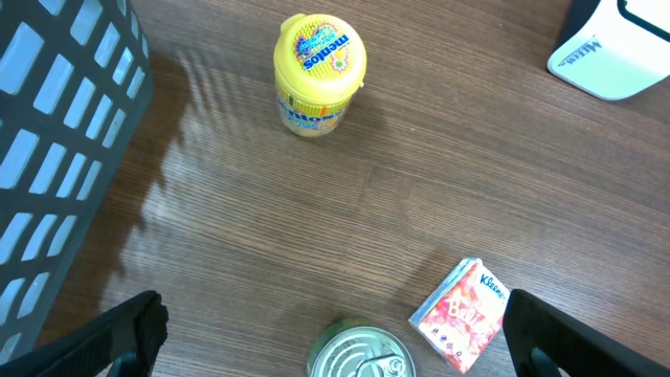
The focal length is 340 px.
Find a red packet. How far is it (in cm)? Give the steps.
Pixel: (456, 318)
Opposite edges: (434, 348), (497, 279)
Apparent size = sqrt((497 - 434)^2 + (348 - 279)^2) = 93 px
Real size: about 7.1 cm
Distance from the camera = focal length * real size / apparent size = 340 * 7.1 / 93 = 26.0 cm
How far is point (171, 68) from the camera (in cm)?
28.0
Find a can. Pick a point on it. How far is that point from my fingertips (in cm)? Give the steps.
Where the fingertips would meet: pixel (331, 309), depth: about 9.5 cm
Can: pixel (319, 48), depth: about 19.9 cm
Forward = object depth - fingertip depth = 19.9 - 9.5 = 10.4 cm
Right of the fingertips: about -0.8 cm
Down from the fingertips: about -11.6 cm
Total distance = sqrt(forward^2 + right^2 + down^2) = sqrt(10.4^2 + (-0.8)^2 + (-11.6)^2) = 15.6 cm
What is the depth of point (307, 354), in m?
0.262
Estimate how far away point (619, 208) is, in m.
0.322
